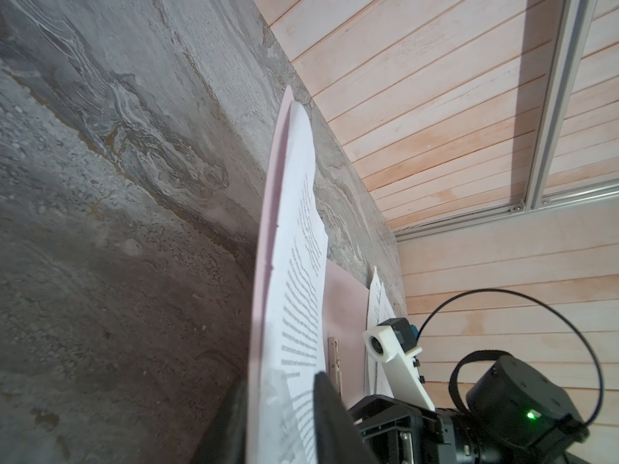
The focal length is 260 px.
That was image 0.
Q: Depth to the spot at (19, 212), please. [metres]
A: about 0.104 m
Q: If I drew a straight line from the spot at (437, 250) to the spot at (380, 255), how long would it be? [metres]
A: about 0.352 m
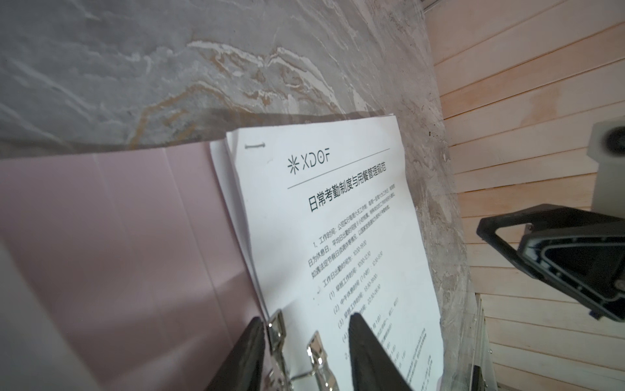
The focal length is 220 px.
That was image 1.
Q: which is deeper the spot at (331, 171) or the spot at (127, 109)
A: the spot at (331, 171)
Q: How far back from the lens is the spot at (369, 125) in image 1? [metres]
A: about 0.205 m
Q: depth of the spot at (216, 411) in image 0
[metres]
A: about 0.171 m
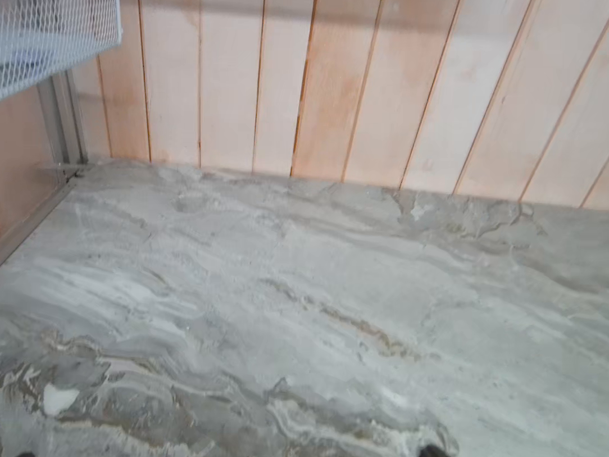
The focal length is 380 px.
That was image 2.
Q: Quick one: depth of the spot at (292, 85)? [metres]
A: about 0.447 m
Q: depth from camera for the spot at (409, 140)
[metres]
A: about 0.484 m
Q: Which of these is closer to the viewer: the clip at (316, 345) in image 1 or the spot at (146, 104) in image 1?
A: the spot at (146, 104) in image 1
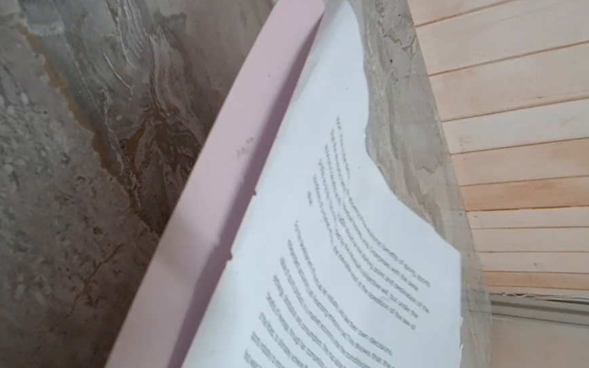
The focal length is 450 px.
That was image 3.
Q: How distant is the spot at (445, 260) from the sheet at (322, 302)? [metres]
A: about 0.122 m
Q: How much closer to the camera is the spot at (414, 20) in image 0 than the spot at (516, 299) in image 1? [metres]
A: 0.122 m
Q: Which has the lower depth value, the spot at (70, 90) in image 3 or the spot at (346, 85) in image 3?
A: the spot at (70, 90) in image 3
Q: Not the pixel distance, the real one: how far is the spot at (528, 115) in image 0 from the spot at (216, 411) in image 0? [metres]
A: about 0.775 m
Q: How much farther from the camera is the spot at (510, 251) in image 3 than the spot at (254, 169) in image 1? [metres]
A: 0.746 m
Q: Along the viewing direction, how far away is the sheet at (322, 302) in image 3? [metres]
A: about 0.190 m
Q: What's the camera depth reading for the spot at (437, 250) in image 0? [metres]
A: about 0.941 m
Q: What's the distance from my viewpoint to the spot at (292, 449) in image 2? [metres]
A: about 0.198 m
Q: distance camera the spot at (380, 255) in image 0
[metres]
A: about 0.695 m
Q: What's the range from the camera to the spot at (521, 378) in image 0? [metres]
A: about 0.270 m
